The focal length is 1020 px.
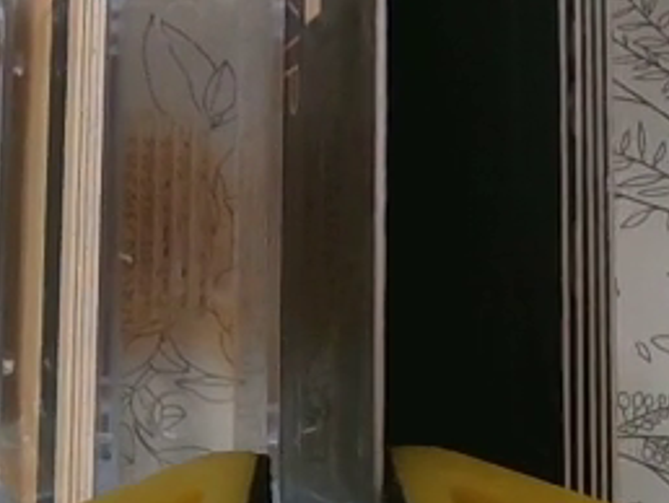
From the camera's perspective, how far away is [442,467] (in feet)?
0.287

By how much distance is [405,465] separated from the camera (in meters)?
0.088

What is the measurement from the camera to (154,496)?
3.27 inches

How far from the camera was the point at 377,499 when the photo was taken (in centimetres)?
8.8

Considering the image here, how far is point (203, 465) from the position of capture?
0.089 meters

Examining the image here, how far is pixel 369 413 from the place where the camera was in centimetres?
8.9
